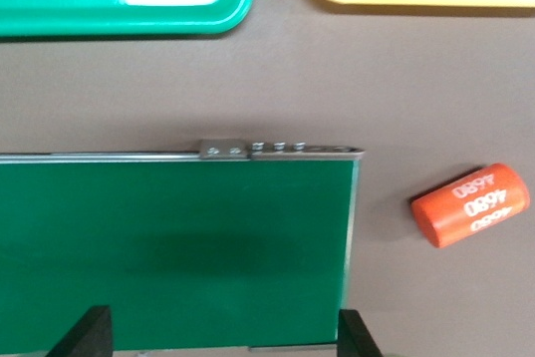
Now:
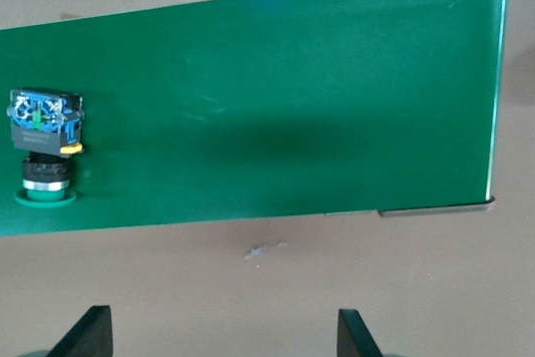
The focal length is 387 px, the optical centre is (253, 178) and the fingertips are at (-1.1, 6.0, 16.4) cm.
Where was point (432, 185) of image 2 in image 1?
[292, 327]
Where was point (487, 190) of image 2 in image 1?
[337, 332]
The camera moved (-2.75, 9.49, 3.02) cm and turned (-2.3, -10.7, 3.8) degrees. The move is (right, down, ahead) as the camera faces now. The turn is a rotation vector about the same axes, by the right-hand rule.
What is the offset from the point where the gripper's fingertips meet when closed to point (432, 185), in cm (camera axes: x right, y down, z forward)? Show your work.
In image 1: (292, 327)
Lens distortion: small
With the camera's turn undone = (292, 327) rotated by (2.3, 10.7, -3.8) degrees = (376, 309)
Shift in y = 309 - 185 = 124 px
Pixels from centre = 309 - 178 = 131 px
Depth = (focal length × move down - pixels from centre × move ahead) / shift = (387 × 9.49 - 131 × 3.02) / 124 = (3672.63 - 395.62) / 124 = 3277.01 / 124 = 26.4 cm
Right of the camera = (x - centre x) × depth / focal length = (432 - 253) × 26.4 / 387 = 12.2 cm
Down from the camera = (y - centre y) × depth / focal length = (185 - 178) × 26.4 / 387 = 0.5 cm
Offset = (right, down, depth) - fingertips = (12.2, 0.5, 26.4) - (-1.1, 6.0, 16.4) = (13.3, -5.5, 10.0) cm
If I closed now, would that point be between the fingertips? no
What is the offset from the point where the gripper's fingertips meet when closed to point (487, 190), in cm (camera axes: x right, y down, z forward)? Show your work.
In image 1: (337, 332)
Lens distortion: small
With the camera's turn undone = (337, 332) rotated by (2.3, 10.7, -3.8) degrees = (425, 315)
Shift in y = 315 - 190 = 125 px
Pixels from centre = 315 - 178 = 137 px
Depth = (focal length × move down - pixels from centre × move ahead) / shift = (387 × 9.49 - 137 × 3.02) / 125 = (3672.63 - 413.74) / 125 = 3258.89 / 125 = 26.1 cm
Right of the camera ≈ 16.0 cm
Down from the camera ≈ 0.9 cm
Offset = (right, down, depth) - fingertips = (16.0, 0.9, 26.1) - (-1.1, 6.0, 16.4) = (17.1, -5.1, 9.7) cm
If I closed now, would that point be between the fingertips? no
